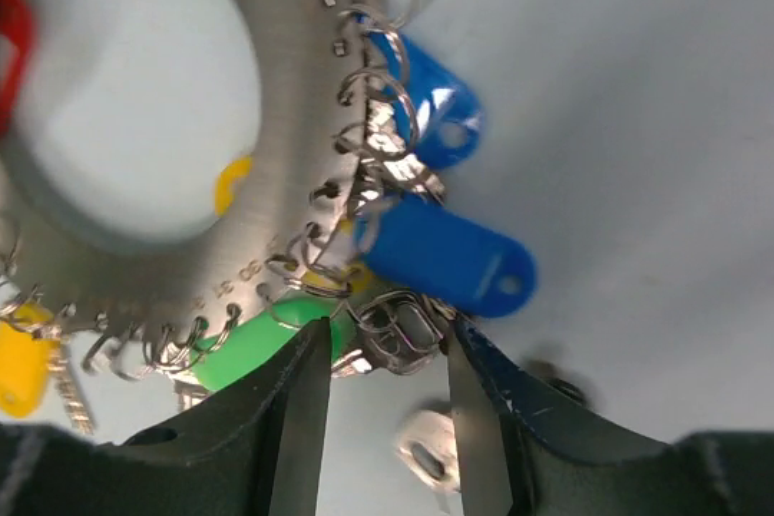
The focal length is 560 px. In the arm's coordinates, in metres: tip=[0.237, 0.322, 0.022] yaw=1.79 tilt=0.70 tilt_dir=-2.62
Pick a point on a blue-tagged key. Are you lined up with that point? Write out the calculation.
Blue-tagged key: pixel (430, 250)
Where the gripper would land if lowered vertically: (393, 324)
Error right in the picture ≈ 0.010 m
Error up in the picture ≈ 0.021 m
Picture right, in the arm's axes = (cos(yaw), sin(yaw)) = (cos(1.79), sin(1.79)) = (-0.217, 0.976)
Picture up, in the arm's axes = (-sin(yaw), cos(yaw)) = (-0.976, -0.217)
Move = error right × picture right + error up × picture up = 0.010 × (-0.217, 0.976) + 0.021 × (-0.976, -0.217) = (-0.023, 0.005) m
New position = tip + move = (0.237, 0.322) + (-0.023, 0.005) = (0.214, 0.327) m
Distance to move = √((-0.023)² + 0.005²) = 0.024 m
Lined up (within 0.02 m)? 0.024 ≥ 0.02, so no
